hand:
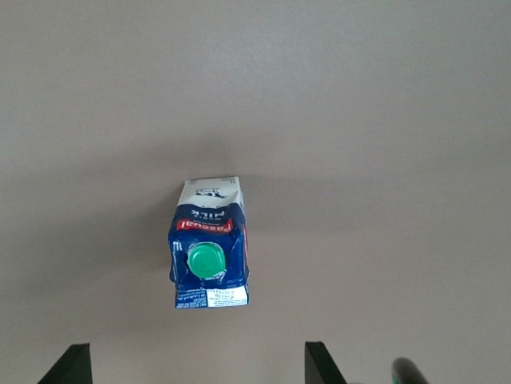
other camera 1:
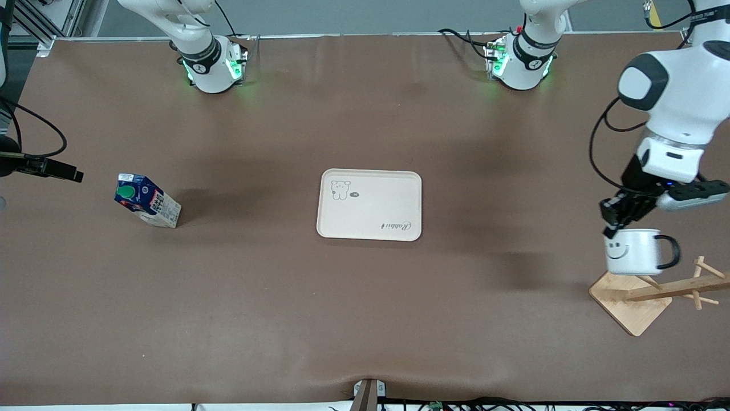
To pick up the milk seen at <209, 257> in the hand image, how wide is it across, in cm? 7.0
